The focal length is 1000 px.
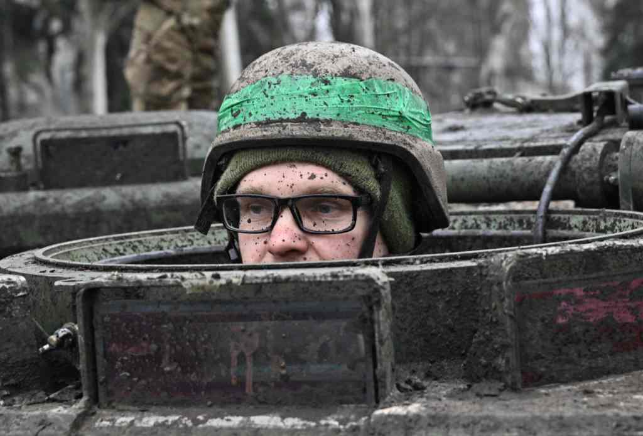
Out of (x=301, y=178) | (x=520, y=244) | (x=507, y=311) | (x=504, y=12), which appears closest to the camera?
(x=507, y=311)

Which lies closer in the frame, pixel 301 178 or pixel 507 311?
pixel 507 311

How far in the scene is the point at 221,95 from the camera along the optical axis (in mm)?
14641

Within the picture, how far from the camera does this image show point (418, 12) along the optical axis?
111 ft

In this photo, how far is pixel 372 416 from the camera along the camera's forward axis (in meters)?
1.68

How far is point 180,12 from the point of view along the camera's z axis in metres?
8.81

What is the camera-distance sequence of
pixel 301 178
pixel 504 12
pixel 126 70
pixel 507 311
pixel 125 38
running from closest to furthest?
pixel 507 311, pixel 301 178, pixel 126 70, pixel 504 12, pixel 125 38

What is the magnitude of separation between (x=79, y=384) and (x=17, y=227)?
108 inches

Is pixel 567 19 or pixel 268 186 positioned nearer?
pixel 268 186

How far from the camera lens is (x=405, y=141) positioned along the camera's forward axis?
2.58 metres

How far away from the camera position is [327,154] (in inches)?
97.3

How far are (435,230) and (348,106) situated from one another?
0.75 m

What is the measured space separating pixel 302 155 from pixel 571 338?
0.89 meters

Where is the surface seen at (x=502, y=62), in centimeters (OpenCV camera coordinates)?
(457, -392, 2528)

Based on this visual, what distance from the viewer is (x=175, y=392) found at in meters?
1.80

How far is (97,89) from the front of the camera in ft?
79.0

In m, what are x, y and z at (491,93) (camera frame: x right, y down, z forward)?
(0.85, -0.62, 4.97)

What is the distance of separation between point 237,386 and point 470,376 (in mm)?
432

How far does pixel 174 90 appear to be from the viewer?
27.2 feet

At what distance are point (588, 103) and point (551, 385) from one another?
79.0 inches

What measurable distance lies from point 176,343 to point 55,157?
321cm

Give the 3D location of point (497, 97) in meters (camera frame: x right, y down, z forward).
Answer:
(0.86, -0.59, 4.91)
